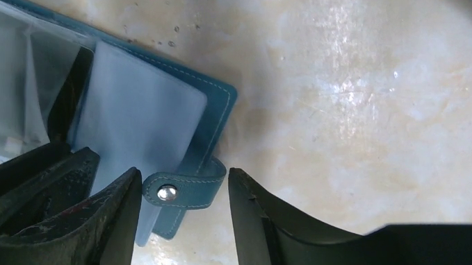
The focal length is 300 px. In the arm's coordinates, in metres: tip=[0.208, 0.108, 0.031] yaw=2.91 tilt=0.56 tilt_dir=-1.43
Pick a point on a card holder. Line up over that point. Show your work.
Card holder: at (188, 172)
Going straight down, the gripper lands at: (186, 172)
Gap right in the picture ≈ 0.000 m
Gap up in the picture ≈ -0.004 m
Picture right, in the arm's axes = (cos(yaw), sin(yaw)) = (cos(2.91), sin(2.91)) = (-0.973, 0.230)
Picture up, in the arm's axes = (-sin(yaw), cos(yaw)) = (-0.230, -0.973)
Move = gap right · picture right + gap up · picture up = 0.000 · (-0.973, 0.230) + (-0.004) · (-0.230, -0.973) = (0.001, 0.004) m
New position = tip + move = (0.208, 0.108) + (0.001, 0.004) = (0.209, 0.112) m
Length of the move = √(0.001² + 0.004²) = 0.004 m
Lined up before the move (within 0.02 m)? 0.004 < 0.02, so yes
